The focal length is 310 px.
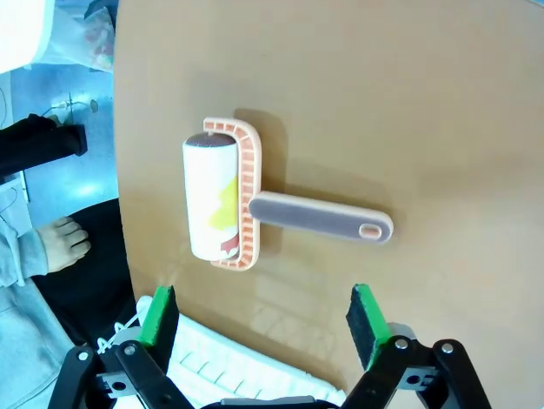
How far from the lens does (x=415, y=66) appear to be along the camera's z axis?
0.187 metres

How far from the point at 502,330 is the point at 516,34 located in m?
0.246

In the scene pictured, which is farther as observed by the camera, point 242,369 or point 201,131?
point 242,369

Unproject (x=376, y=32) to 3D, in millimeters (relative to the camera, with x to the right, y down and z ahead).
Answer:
(73, -121, 190)

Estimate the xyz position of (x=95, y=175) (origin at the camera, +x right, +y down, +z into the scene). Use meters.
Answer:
(-0.999, -0.168, 1.585)

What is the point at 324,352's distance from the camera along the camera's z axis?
32.0cm

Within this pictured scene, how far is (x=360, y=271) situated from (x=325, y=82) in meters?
0.160

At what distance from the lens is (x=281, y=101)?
0.242m

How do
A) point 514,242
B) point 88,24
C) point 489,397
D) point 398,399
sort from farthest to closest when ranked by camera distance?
point 88,24 → point 398,399 → point 489,397 → point 514,242

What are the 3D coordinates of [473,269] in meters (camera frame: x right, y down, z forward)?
(0.162, 0.052, 0.214)

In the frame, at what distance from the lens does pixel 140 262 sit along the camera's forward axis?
410mm

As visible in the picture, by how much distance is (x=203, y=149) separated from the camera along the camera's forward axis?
0.787ft

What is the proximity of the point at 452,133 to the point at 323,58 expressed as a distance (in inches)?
4.24

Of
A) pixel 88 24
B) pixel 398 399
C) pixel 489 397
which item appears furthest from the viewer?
pixel 88 24

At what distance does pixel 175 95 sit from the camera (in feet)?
0.931

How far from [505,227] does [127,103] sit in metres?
0.381

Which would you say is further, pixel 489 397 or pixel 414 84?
pixel 489 397

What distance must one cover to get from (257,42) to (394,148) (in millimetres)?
136

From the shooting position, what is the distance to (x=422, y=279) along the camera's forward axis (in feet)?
0.788

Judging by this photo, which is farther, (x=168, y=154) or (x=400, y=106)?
(x=168, y=154)

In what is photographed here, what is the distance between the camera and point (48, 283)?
0.497 meters

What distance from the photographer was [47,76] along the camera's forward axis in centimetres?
155.7

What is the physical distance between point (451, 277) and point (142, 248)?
1.193 feet
